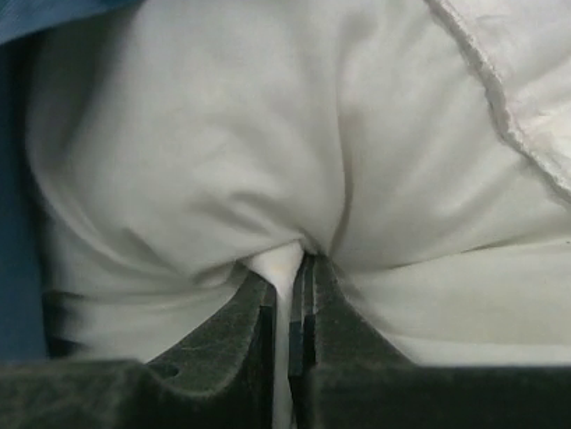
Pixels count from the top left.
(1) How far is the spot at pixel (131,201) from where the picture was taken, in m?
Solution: 0.145 m.
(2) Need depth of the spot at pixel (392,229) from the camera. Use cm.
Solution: 15.2 cm.
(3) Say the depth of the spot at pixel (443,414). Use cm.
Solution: 3.3 cm.
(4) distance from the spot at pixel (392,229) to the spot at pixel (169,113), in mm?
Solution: 67 mm.
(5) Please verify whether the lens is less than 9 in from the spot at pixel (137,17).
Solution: Yes.
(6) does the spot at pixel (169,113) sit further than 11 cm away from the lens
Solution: Yes.
